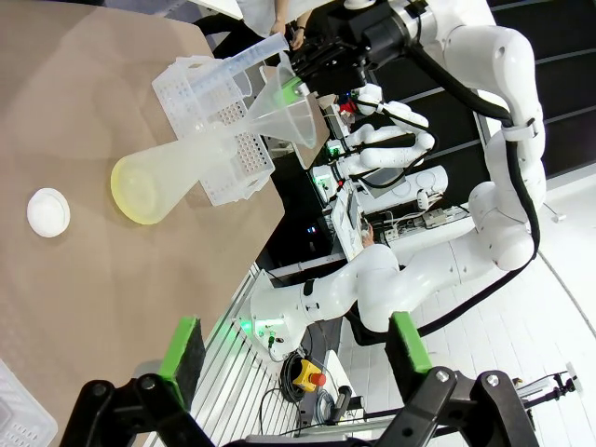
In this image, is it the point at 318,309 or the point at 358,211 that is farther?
the point at 358,211

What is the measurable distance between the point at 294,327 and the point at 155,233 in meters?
0.497

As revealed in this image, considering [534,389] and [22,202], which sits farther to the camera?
[534,389]

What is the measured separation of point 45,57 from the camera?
1.042ft

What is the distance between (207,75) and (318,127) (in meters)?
1.913

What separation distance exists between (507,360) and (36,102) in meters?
2.965

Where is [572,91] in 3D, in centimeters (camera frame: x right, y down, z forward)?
(361.4, -180.4, 307.8)

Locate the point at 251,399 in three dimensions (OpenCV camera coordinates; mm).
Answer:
(-109, 417, 755)

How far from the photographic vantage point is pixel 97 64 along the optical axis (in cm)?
41.5

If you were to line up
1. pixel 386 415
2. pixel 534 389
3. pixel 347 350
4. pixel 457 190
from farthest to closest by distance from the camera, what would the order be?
1. pixel 457 190
2. pixel 347 350
3. pixel 386 415
4. pixel 534 389

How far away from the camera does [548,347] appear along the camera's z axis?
2004 millimetres

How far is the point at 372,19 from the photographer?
326mm

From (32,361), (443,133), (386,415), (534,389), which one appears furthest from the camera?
(443,133)

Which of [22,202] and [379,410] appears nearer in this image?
[22,202]

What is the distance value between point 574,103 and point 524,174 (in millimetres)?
4565

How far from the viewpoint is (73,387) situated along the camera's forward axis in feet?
0.865

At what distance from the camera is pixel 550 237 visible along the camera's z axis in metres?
3.020

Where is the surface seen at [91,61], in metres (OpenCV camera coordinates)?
(-0.313, -0.256, 0.404)

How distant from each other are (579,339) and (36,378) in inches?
118.57

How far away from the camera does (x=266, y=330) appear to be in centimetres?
84.6

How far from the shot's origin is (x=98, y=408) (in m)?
0.077

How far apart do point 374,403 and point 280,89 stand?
274.6cm

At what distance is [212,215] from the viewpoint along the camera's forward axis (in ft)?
2.020
